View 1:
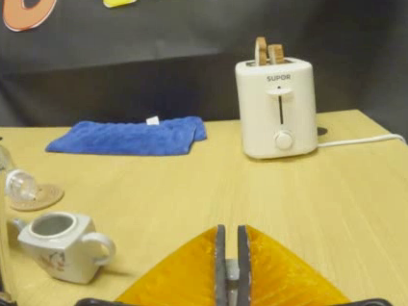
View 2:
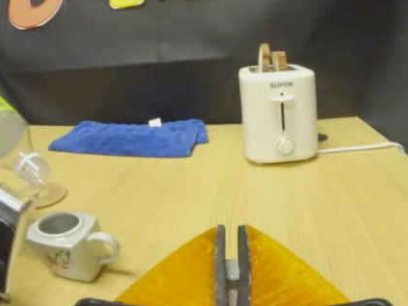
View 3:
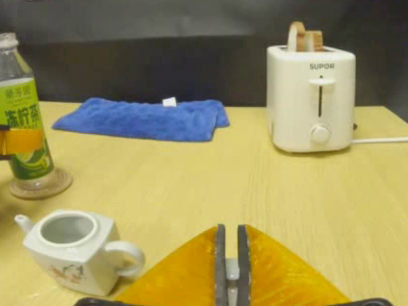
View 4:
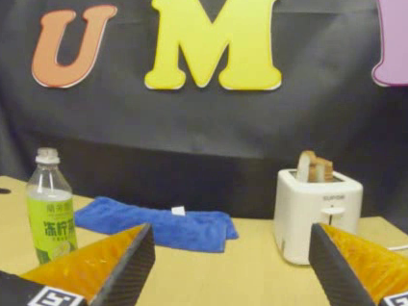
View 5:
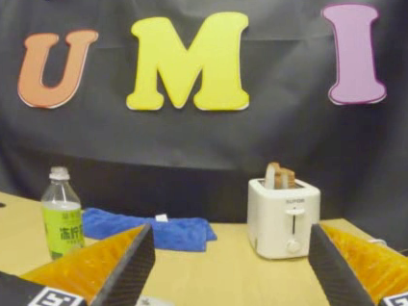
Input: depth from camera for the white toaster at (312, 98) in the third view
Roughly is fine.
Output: 40 cm.
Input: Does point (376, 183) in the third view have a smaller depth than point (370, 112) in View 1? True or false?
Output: True.
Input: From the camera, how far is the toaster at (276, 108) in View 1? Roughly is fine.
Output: 45 cm.
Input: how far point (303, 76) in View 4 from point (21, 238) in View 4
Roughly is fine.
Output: 72 cm.
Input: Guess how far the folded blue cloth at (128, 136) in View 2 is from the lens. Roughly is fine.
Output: 68 cm.
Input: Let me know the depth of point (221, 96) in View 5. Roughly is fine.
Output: 81 cm.
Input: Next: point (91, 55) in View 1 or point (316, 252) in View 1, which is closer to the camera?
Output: Point (316, 252) in View 1.
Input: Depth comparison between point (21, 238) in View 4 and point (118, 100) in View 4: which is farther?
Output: Point (118, 100) in View 4.
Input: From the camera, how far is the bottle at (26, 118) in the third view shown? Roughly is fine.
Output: 29 cm.
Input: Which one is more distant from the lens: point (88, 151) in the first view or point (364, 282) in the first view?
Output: Point (88, 151) in the first view.
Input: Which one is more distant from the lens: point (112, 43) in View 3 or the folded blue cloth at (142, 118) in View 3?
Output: Point (112, 43) in View 3.
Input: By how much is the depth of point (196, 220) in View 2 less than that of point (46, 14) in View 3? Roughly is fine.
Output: 38 cm.
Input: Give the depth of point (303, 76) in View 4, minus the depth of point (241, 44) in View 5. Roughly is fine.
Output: -14 cm.
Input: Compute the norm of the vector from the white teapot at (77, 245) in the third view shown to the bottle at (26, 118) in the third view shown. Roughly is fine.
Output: 19 cm.
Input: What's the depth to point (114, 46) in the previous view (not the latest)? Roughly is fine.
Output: 81 cm.
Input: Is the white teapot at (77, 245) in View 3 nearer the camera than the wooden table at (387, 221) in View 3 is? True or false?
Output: True.
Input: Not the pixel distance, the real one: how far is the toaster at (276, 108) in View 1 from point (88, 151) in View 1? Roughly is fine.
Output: 40 cm.
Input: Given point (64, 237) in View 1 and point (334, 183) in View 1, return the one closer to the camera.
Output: Point (64, 237) in View 1.
